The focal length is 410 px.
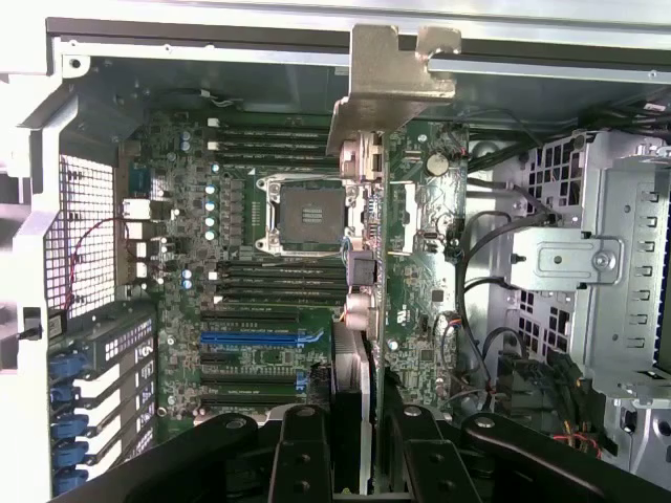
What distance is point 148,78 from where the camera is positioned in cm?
27.5

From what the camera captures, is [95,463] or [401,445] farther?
[95,463]

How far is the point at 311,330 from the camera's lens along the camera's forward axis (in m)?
0.389

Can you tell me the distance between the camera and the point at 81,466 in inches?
11.08

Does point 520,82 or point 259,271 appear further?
point 259,271

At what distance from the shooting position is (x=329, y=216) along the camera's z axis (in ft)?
1.243

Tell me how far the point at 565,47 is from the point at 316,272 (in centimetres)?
25.1

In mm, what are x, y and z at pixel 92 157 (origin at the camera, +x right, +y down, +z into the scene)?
(-177, -72, 299)

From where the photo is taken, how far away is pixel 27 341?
0.233 m

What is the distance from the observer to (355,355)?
13.5cm

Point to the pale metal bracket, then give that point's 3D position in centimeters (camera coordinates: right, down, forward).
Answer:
(394,84), at (1.4, -3.9, 9.4)

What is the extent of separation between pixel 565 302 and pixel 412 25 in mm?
239

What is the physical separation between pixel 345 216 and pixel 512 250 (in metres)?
0.145

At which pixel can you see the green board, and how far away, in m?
[416, 262], 0.388 m

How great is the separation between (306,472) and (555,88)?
273mm

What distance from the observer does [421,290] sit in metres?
0.390

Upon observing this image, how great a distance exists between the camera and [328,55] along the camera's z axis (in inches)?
8.83

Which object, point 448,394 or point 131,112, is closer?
point 131,112

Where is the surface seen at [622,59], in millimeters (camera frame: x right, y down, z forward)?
(164, -112, 233)
